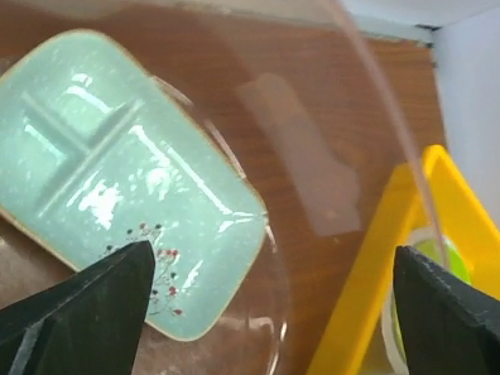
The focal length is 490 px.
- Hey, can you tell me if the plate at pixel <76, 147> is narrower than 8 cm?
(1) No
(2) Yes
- (1)
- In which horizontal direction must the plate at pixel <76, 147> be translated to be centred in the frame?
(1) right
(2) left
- (1)
